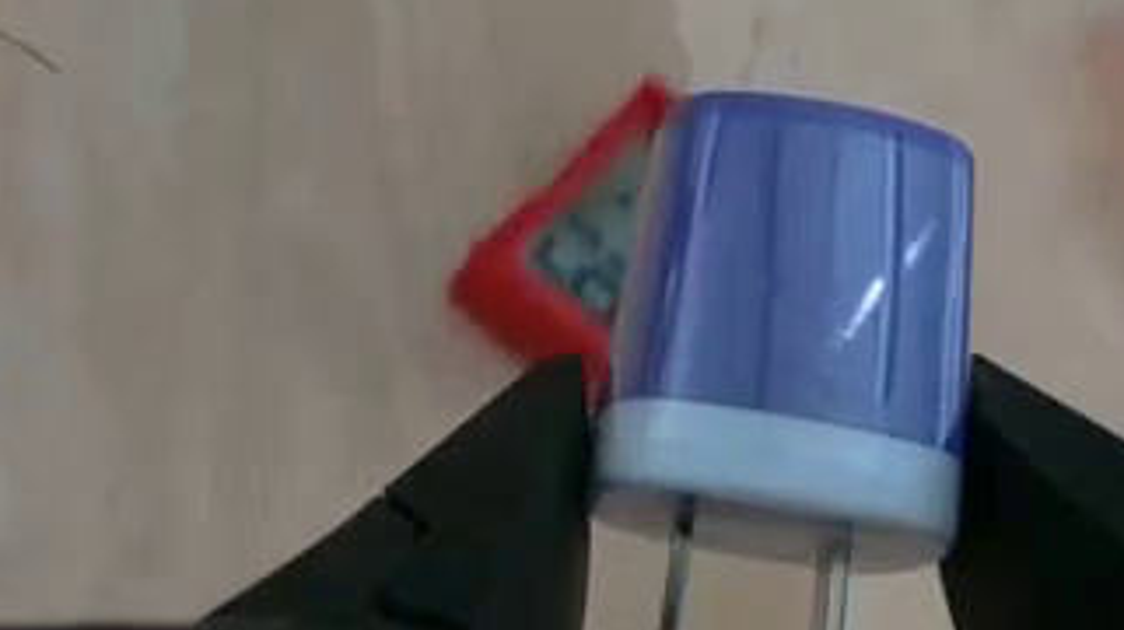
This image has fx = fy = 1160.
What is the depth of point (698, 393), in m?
0.087
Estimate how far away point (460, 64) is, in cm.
23.0
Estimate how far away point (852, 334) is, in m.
0.088
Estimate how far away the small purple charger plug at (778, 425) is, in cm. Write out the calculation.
Actual size ≈ 2.9 cm
Edges: (597, 406), (963, 445)
Size in pixels = √((963 - 597)² + (445 - 406)²) = 368 px
Distance = focal length × actual size / size in pixels = 1160 × 2.9 / 368 = 9.1 cm
